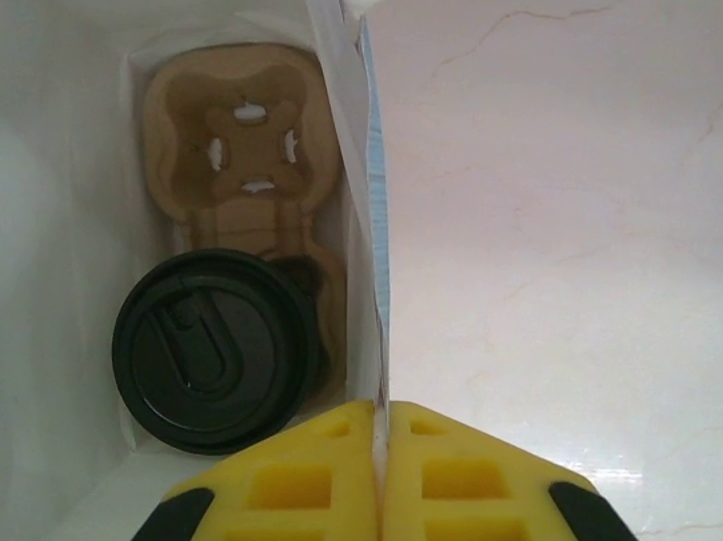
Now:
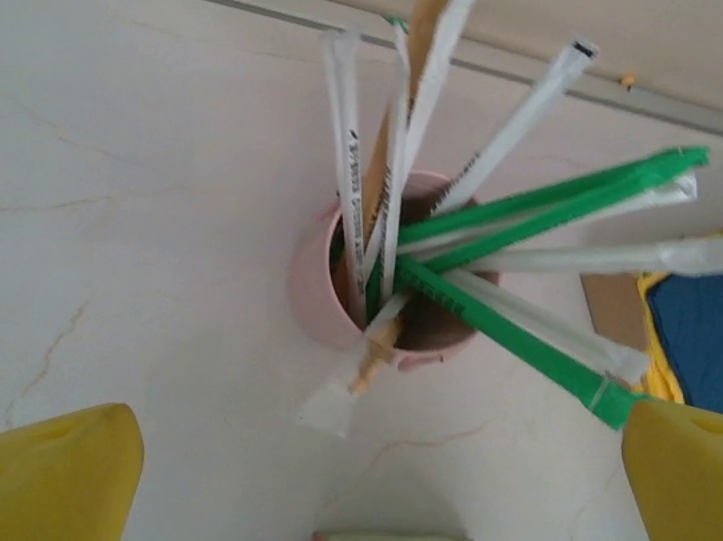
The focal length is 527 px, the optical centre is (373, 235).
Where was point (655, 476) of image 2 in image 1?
on the gripper
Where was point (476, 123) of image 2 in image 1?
out of view
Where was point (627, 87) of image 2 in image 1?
out of view
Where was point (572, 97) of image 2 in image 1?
out of view
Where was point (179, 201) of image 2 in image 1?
out of view
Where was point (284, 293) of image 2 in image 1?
out of view
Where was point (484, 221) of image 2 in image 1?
out of view
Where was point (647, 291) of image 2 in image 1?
out of view
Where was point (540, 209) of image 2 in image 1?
out of view
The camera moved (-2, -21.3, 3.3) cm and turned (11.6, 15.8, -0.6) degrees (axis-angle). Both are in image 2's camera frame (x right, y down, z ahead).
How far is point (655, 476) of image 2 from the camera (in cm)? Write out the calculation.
In image 1: it moves with the camera, so can't triangulate
Estimated depth ~ 8.5 cm
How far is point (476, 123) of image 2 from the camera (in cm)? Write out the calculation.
In image 1: out of view, so can't triangulate
Estimated depth ~ 42.0 cm
